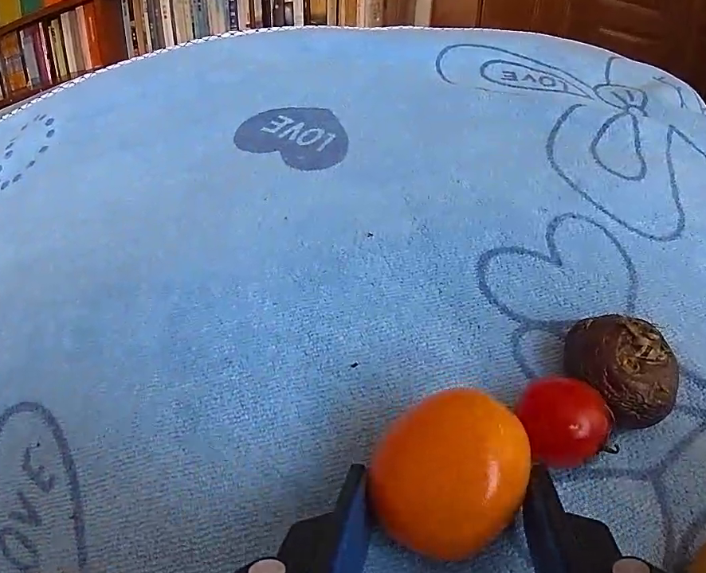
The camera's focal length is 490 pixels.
Estimate the true distance between the spot at x=261, y=211 and the spot at x=635, y=138. Give it in inches. Number only.

9.3

From the camera's viewpoint, is the spot at x=479, y=223 closer in than the spot at x=621, y=298? Return a boolean.

false

What's the depth to the spot at x=367, y=341 (inches)? Number only.

6.4

how far away is the spot at x=641, y=155 from the spot at x=367, y=341
Give it in inches. Number only.

8.6

Estimate the distance that separates the spot at x=479, y=223 and the spot at x=621, y=298. Give it in inches. Number only.

2.7

Judge whether the spot at x=336, y=126 lies more than 20 in away from the camera. Return a boolean.

false

